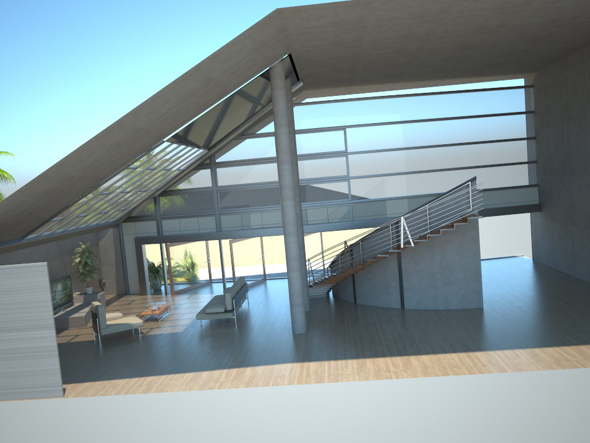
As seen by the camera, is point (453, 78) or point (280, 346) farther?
point (453, 78)

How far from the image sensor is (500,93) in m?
20.5

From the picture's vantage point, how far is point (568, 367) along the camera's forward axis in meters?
10.4

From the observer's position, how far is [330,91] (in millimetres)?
20581

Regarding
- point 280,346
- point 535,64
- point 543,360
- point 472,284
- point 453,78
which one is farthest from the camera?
point 453,78

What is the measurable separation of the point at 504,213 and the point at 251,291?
988 centimetres

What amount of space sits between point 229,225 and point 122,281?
508cm

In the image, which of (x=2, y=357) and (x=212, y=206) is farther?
(x=212, y=206)

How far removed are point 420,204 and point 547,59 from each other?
20.9ft

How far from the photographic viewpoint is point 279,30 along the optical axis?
1146 centimetres

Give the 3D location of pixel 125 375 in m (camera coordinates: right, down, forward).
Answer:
(-3.74, 3.40, 12.06)

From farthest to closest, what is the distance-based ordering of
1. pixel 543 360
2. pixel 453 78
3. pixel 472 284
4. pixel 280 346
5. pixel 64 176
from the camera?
pixel 453 78 > pixel 472 284 > pixel 280 346 > pixel 64 176 > pixel 543 360

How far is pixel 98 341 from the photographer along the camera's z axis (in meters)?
15.2

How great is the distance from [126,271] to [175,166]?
6147 mm

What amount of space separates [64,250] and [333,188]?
979cm

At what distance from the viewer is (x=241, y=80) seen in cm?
1324

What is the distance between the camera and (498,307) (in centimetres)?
1503

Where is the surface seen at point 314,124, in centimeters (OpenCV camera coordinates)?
(71, -353, 2004)

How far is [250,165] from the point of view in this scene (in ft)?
66.6

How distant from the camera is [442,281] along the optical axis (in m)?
15.3

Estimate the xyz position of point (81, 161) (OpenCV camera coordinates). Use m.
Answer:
(-4.46, -1.26, 11.51)

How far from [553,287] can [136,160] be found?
42.1ft
